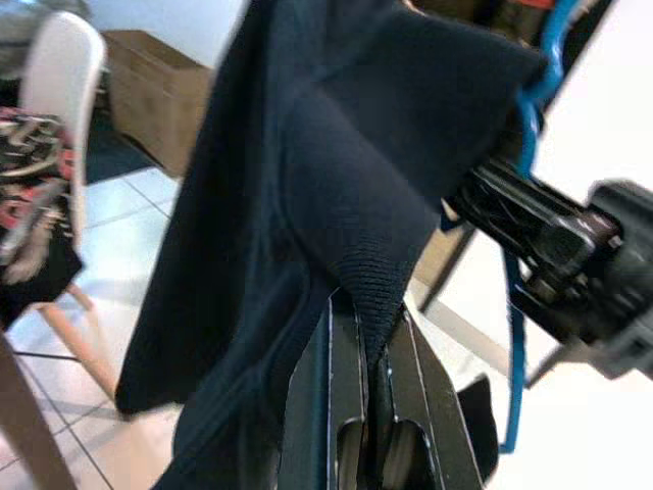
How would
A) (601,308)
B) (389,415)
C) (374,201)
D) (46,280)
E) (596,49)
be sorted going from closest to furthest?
1. (389,415)
2. (374,201)
3. (601,308)
4. (46,280)
5. (596,49)

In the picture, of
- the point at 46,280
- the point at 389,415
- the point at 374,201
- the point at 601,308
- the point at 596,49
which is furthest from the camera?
the point at 596,49

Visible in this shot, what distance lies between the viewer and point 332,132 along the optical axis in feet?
0.37

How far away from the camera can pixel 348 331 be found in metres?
0.07

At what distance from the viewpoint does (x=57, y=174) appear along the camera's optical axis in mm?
615

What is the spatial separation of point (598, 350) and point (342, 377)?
0.418 ft

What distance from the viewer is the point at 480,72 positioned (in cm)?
12.2

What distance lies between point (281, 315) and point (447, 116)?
7.9cm

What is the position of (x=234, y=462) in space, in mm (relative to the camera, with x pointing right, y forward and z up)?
(-24, 104, -56)

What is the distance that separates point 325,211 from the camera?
0.322 feet

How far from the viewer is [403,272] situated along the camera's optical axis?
81mm

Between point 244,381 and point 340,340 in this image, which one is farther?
point 244,381

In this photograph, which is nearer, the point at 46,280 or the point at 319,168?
the point at 319,168

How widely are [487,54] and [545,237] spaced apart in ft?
0.23

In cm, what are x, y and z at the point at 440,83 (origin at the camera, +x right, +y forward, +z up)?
(3.5, 12.7, 5.0)

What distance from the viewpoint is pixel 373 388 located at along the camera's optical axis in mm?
71

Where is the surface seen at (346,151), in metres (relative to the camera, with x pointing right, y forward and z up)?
(0.005, 0.109, 0.024)

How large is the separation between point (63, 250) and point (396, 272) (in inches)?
24.59

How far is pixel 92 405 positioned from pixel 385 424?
1.02 m

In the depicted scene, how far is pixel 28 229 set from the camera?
0.57 metres

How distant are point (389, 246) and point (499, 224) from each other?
0.10m

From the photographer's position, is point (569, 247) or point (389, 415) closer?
point (389, 415)

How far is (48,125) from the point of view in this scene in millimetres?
634
